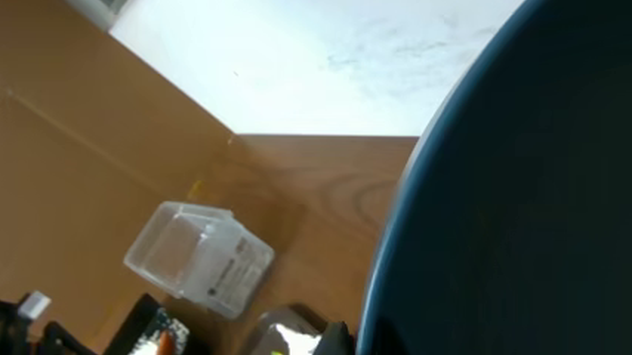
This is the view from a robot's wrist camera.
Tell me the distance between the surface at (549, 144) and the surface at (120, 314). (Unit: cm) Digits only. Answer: 108.8
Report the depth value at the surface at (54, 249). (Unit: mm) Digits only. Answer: 1030
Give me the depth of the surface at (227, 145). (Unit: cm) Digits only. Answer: 119.4
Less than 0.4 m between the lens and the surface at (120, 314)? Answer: no
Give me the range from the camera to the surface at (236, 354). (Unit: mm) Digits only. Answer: 622
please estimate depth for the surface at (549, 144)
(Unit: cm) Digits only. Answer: 10.9
